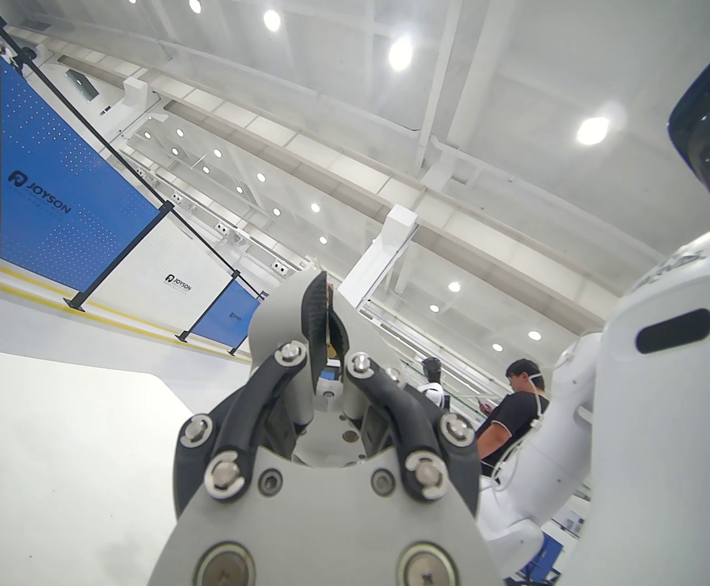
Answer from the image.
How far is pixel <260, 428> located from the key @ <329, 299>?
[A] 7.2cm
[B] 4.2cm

A

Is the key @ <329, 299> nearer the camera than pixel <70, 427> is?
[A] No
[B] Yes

B

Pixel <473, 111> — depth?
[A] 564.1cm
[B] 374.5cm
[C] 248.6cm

B

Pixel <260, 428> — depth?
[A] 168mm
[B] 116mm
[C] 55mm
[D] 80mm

D

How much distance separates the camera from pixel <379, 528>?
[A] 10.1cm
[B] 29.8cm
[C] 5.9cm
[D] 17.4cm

C

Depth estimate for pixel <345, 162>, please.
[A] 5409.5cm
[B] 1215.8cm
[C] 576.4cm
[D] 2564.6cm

C

